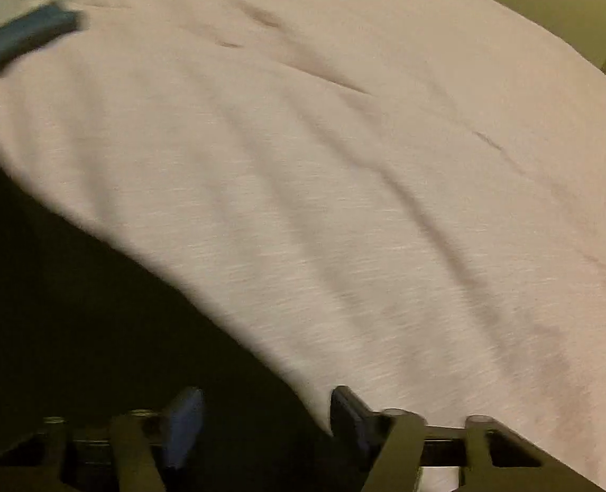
distance from camera to the spot at pixel (x=373, y=331): 7.4 in.
farther from camera (the spot at pixel (x=97, y=205) vs the spot at pixel (x=292, y=117)): The spot at pixel (x=292, y=117).
the spot at pixel (x=225, y=303) distance from lens: 7.5 in.
